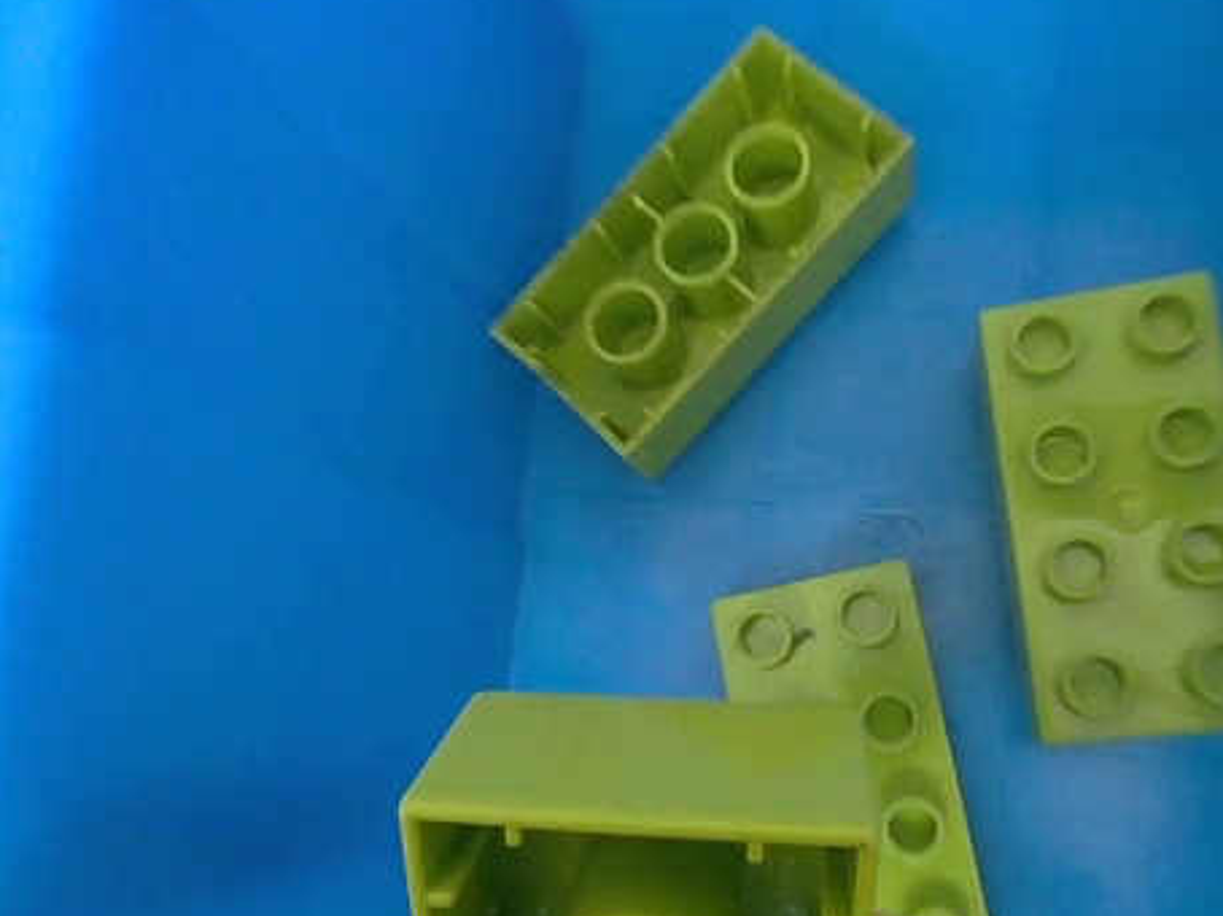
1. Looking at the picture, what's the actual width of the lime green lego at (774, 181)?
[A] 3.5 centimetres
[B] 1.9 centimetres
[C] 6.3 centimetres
A
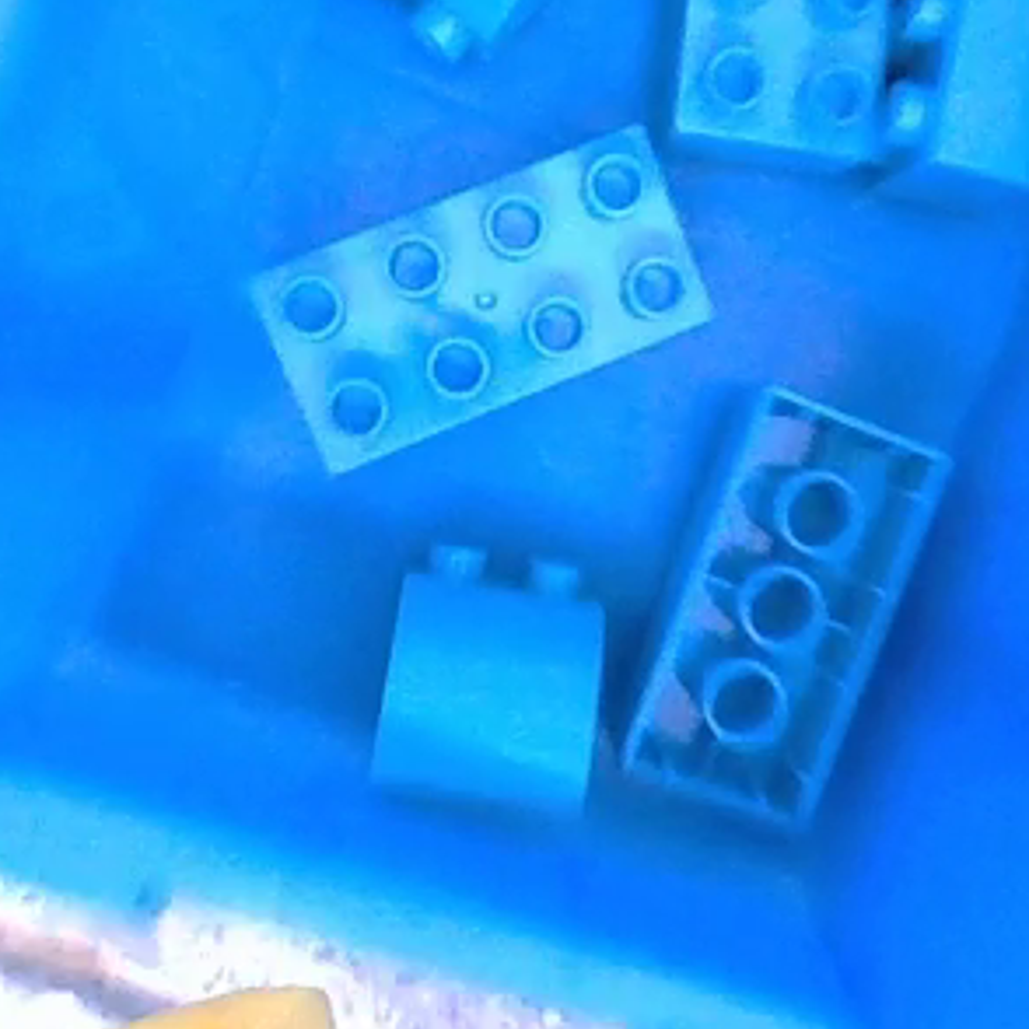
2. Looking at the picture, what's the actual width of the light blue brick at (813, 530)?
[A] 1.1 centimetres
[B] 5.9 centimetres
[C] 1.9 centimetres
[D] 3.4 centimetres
D
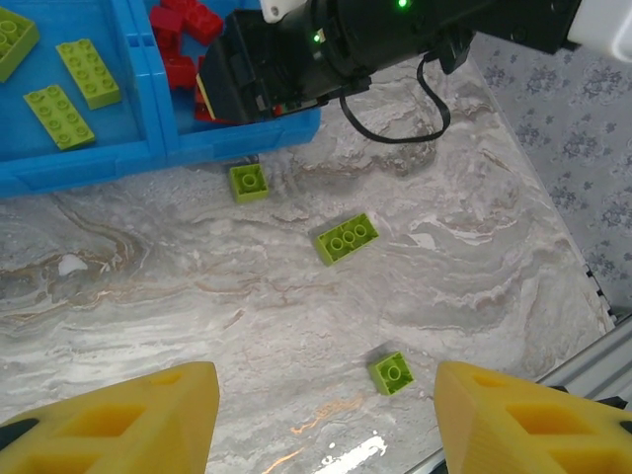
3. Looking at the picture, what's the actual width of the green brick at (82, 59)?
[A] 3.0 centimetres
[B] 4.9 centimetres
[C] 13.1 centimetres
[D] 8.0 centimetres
A
